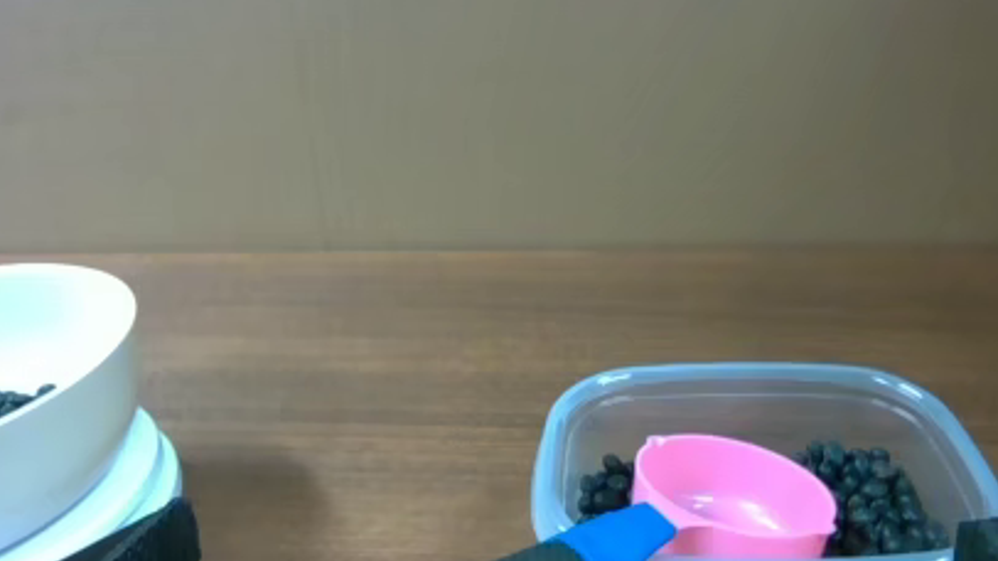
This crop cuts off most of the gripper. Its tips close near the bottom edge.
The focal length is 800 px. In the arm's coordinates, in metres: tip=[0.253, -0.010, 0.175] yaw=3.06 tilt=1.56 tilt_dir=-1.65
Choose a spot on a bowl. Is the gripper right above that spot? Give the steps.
Bowl: at (18, 326)
Where the gripper would land: below the picture
Gap right in the picture ≈ -0.286 m
Gap up in the picture ≈ 0.269 m
Picture right, in the arm's axes = (cos(yaw), sin(yaw)) = (cos(3.06), sin(3.06)) = (-0.997, 0.082)
Picture up, in the arm's axes = (-sin(yaw), cos(yaw)) = (-0.082, -0.997)
Move = gap right × picture right + gap up × picture up = -0.286 × (-0.997, 0.082) + 0.269 × (-0.082, -0.997) = (0.263, -0.292) m
Goal = tip + move = (0.253, -0.010) + (0.263, -0.292) = (0.516, -0.302) m
Length of the move = √(0.263² + (-0.292)²) = 0.393 m
Lined up (within 0.02 m)? 0.393 ≥ 0.02, so no
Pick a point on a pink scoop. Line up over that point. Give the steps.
Pink scoop: at (746, 505)
Where the gripper would land: below the picture
Gap right in the picture ≈ 0.060 m
Gap up in the picture ≈ 0.177 m
Picture right, in the arm's axes = (cos(yaw), sin(yaw)) = (cos(3.06), sin(3.06)) = (-0.997, 0.082)
Picture up, in the arm's axes = (-sin(yaw), cos(yaw)) = (-0.082, -0.997)
Move = gap right × picture right + gap up × picture up = 0.060 × (-0.997, 0.082) + 0.177 × (-0.082, -0.997) = (-0.074, -0.172) m
Goal = tip + move = (0.253, -0.010) + (-0.074, -0.172) = (0.179, -0.182) m
Length of the move = √((-0.074)² + (-0.172)²) = 0.187 m
Lined up before the move (within 0.02 m)? 0.187 ≥ 0.02, so no
